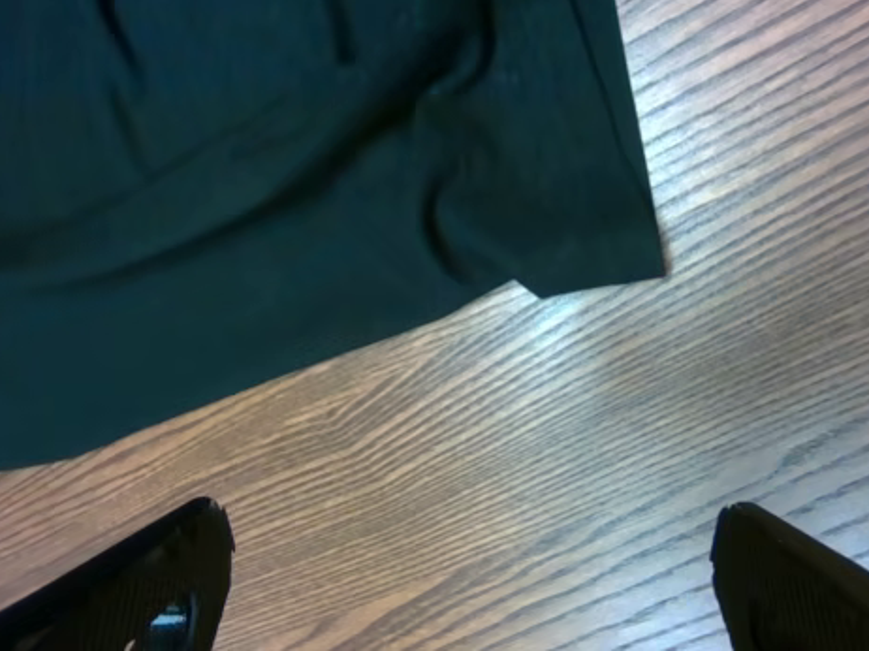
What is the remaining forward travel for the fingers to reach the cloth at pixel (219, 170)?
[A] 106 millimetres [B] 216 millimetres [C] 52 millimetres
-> B
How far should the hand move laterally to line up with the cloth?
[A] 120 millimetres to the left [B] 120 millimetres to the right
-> A
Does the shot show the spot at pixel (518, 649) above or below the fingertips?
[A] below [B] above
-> A
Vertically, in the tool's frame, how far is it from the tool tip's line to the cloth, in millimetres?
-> 12 millimetres up
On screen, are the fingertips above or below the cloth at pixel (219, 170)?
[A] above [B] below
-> B
